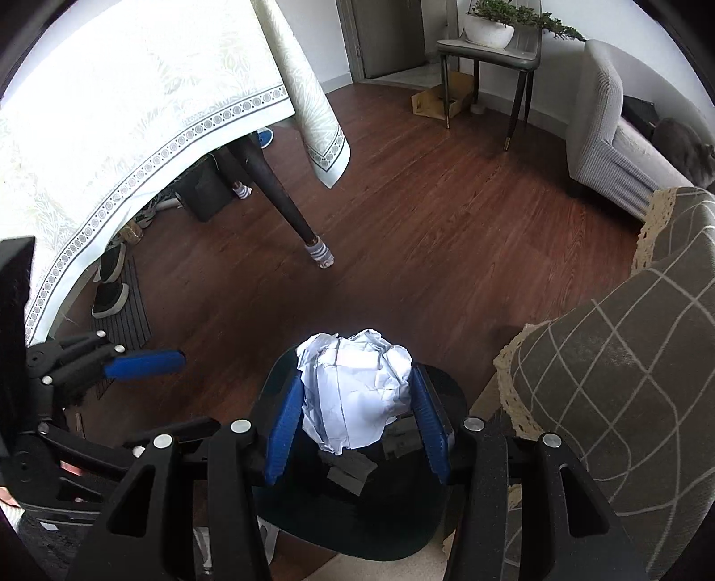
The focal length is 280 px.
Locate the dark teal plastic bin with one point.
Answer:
[357, 527]

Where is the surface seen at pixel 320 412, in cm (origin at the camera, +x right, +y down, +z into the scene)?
(-1.4, 4.5, 10.4)

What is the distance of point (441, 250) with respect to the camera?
683 mm

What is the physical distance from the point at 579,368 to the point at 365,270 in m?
0.596

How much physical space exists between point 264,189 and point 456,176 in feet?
2.166

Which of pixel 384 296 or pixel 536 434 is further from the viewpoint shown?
pixel 384 296

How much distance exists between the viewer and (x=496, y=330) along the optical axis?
55.6 centimetres

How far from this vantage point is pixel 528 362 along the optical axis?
0.175 metres

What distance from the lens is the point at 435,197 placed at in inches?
31.01

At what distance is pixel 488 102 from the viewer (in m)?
1.093

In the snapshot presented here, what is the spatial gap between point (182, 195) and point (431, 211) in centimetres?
85.6

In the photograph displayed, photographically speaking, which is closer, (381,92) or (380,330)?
(380,330)

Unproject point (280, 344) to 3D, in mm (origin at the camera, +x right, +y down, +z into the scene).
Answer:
(-177, 100, 623)

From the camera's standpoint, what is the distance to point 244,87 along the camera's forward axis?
0.240m

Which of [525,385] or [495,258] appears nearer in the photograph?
[525,385]

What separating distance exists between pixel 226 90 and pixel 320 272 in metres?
0.514

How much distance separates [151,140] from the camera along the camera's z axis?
217mm

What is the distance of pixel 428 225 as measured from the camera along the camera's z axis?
0.733 meters
